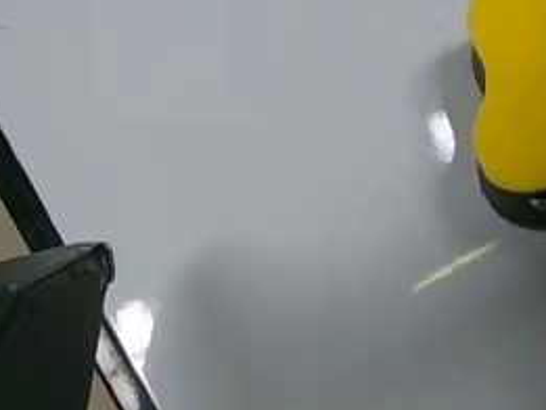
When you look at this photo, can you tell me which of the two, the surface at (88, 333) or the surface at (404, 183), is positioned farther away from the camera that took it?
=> The surface at (404, 183) is the more distant one.
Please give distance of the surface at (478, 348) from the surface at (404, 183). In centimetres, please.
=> I get 3 cm.
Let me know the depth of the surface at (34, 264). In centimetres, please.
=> The depth is 9 cm.
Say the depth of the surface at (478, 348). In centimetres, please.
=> Roughly 12 cm.
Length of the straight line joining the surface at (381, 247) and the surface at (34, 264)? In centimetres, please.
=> I'd say 5 cm.
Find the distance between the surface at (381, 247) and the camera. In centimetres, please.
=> It's about 12 cm away.
